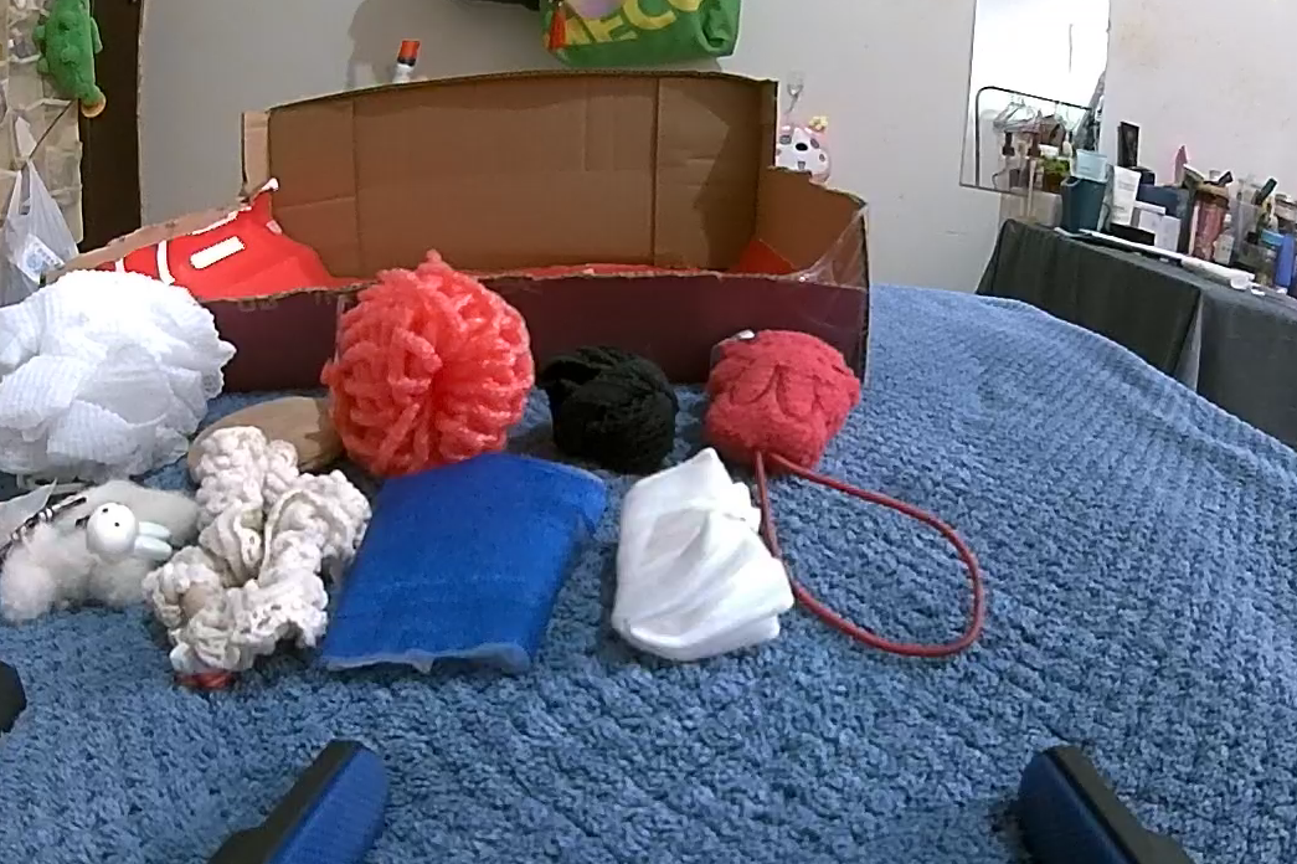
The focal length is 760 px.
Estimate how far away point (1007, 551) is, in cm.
17.5
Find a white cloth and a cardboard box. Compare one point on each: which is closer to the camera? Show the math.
White cloth: at (703, 585), depth ≈ 13.5 cm
Cardboard box: at (538, 181), depth ≈ 46.3 cm
Comparison: 13.5 < 46.3
Closer to the camera: white cloth
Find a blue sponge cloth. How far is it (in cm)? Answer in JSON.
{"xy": [468, 545], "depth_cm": 14.9}
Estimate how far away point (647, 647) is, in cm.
13.3
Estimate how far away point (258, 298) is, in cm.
23.6
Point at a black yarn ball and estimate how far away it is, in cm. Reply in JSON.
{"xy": [613, 406], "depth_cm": 20.4}
